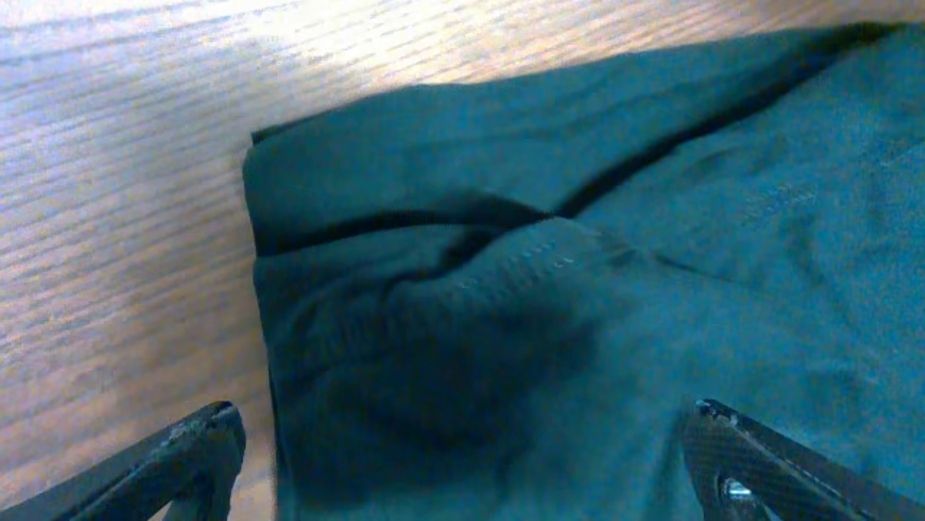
What's the range from the camera to the dark fabric at (575,246)? -> 5.8 inches.
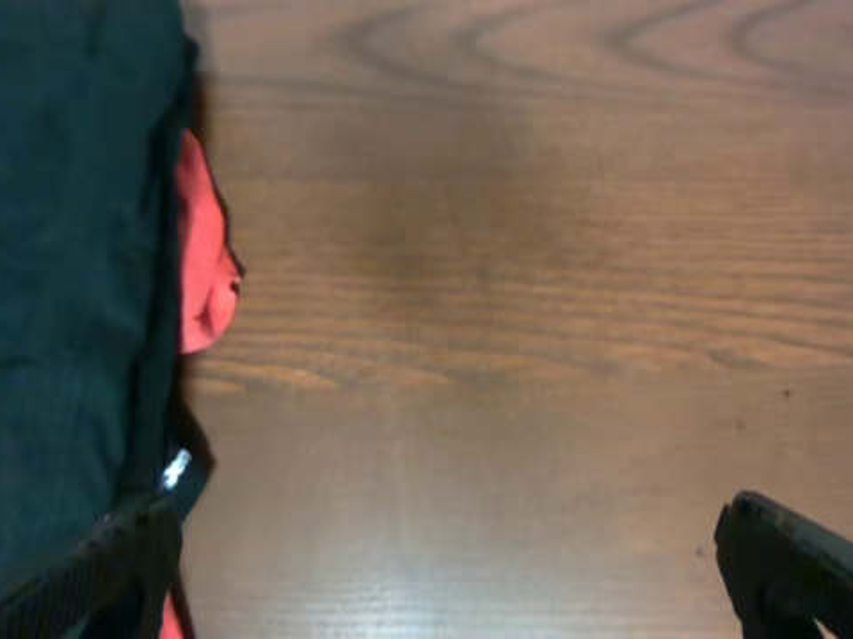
What's the range from the camera to the dark fabric at (31,87)? -> 12.7 inches.
